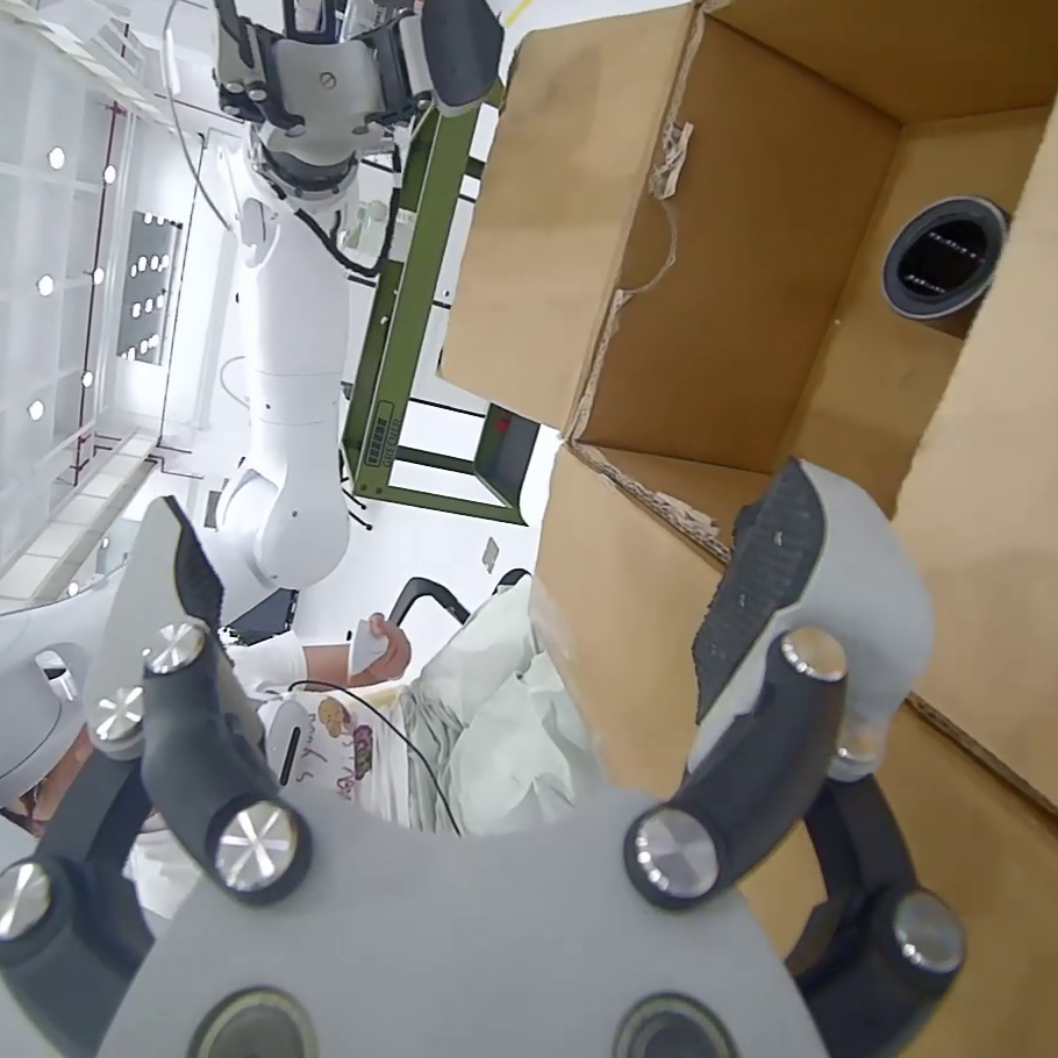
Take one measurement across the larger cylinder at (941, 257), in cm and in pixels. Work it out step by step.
True span ≈ 5.2 cm
Opposite edges: (918, 320), (965, 195)
Apparent span = sqrt((965 - 918)^2 + (320 - 195)^2) = 134 px
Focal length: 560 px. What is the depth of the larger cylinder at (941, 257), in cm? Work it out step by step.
Depth = focal length * true span / apparent span = 560 * 5.2 / 134 = 21.7 cm
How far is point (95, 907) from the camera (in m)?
0.06
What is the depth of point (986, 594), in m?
0.12
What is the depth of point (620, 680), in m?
0.25
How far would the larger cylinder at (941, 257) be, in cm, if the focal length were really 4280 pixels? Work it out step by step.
Depth = focal length * true span / apparent span = 4280 * 5.2 / 134 = 166.1 cm
